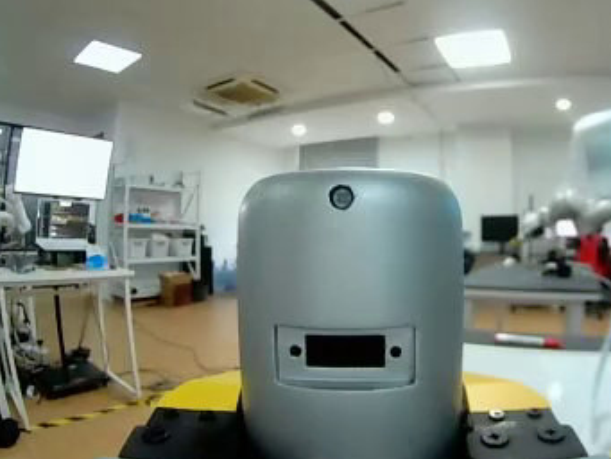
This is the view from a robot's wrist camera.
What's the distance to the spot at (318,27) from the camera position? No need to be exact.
~2.8 m.

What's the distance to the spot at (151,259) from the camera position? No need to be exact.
~4.4 m.

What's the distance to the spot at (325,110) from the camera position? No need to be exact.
~4.7 m.

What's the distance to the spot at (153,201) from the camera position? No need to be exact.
~4.9 m.

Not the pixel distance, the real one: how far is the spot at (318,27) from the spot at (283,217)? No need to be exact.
~3.2 m.

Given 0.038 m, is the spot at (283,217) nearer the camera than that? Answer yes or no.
No.

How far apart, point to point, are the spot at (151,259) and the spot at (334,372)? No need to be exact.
~4.7 m.

